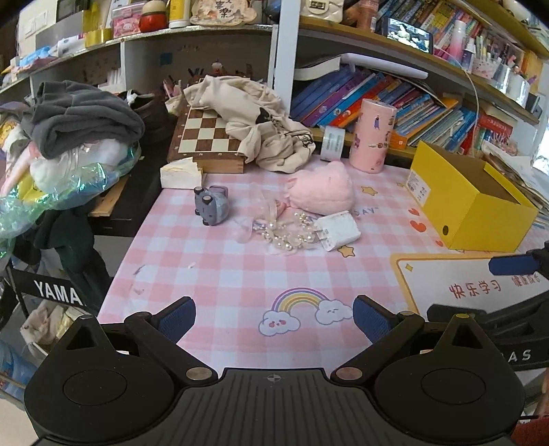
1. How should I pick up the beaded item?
Gently, so the beads don't snag.
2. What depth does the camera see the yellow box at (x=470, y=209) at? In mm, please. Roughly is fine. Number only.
323
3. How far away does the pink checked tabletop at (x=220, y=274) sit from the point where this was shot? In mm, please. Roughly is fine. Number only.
301
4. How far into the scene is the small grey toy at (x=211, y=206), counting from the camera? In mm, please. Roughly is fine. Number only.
345
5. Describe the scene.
A black gripper reaches over a table with a pink checked, rainbow-patterned surface holding a few small items. Behind it are a chessboard, a beige cloth and a row of books under a crowded shelf. Clothes and plastic bags are piled on the left, and an open cardboard box sits on the right.
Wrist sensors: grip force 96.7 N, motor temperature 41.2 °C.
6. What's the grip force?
96.7 N.
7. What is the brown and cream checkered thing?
It looks like a chessboard leaning at the back of the table.
